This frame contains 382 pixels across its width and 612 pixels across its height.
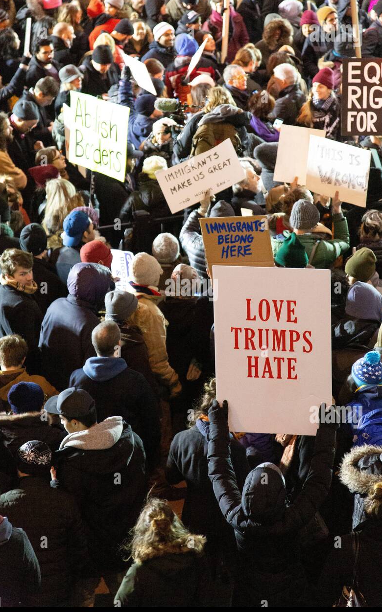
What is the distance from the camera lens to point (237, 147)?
7446mm

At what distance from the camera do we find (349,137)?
8.58m

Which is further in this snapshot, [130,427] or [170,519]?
[130,427]

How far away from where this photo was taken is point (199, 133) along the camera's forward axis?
7.11m

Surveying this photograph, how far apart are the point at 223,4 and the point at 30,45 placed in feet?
8.82

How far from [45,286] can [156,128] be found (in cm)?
265

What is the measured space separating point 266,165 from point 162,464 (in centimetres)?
311

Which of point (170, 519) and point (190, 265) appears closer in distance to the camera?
point (170, 519)

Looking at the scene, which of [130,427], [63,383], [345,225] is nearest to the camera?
[130,427]

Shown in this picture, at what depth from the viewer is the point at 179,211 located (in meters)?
7.42

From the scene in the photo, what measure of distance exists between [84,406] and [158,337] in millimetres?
1329

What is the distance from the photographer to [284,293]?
3735 millimetres

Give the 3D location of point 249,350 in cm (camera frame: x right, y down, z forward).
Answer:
(27, 20, 383)

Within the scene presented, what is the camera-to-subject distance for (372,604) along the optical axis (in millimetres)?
3585

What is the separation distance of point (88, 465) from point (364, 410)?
1.46m

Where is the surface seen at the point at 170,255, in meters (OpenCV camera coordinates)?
(-0.15, -0.35, 5.86)

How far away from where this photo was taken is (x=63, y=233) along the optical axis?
19.9 ft

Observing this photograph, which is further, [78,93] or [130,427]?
[78,93]

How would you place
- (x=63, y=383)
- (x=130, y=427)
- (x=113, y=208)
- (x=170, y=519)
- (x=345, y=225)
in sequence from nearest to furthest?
(x=170, y=519) < (x=130, y=427) < (x=63, y=383) < (x=345, y=225) < (x=113, y=208)

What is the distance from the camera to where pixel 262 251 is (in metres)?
5.34

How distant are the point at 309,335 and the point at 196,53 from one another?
5.78 metres

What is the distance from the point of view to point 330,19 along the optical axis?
34.5 feet

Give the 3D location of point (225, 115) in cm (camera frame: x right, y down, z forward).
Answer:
(29, -162, 706)
